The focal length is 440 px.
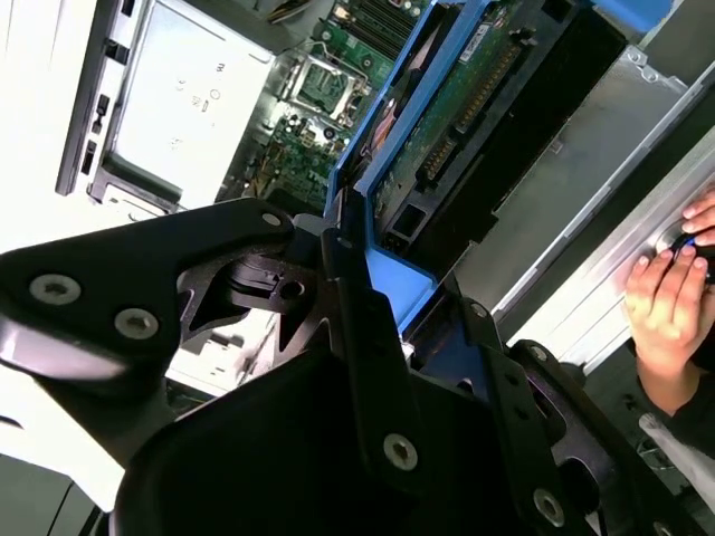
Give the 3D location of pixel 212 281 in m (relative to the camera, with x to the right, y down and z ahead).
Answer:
(-0.033, 0.004, 0.102)

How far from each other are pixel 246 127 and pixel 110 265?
250mm

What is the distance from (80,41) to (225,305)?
250mm

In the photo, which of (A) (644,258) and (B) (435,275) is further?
(A) (644,258)

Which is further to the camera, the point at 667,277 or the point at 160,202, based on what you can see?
the point at 667,277

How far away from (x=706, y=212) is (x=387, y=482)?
21.72 inches

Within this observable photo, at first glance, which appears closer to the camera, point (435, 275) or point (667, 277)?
point (435, 275)

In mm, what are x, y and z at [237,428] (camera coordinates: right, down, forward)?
(-18, 24, 65)

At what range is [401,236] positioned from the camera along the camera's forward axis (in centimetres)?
13.7

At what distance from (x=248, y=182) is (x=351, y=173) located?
269 mm

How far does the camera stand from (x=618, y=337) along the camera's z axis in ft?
1.904

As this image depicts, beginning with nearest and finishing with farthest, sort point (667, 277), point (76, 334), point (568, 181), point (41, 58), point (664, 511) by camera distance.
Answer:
1. point (76, 334)
2. point (664, 511)
3. point (41, 58)
4. point (568, 181)
5. point (667, 277)

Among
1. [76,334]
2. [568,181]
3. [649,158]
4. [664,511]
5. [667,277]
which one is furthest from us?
[667,277]

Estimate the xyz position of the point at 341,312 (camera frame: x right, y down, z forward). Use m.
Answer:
(-0.003, 0.009, 0.089)

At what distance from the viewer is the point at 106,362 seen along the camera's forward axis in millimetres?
63

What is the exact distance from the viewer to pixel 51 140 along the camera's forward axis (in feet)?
0.960

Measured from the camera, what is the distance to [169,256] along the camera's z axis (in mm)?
83

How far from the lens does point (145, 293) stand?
73mm

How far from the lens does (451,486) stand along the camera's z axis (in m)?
0.071

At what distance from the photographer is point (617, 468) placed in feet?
0.301

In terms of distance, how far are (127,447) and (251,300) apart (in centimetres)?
4.8

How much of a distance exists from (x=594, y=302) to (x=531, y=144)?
511 millimetres

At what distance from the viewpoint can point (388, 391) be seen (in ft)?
0.247
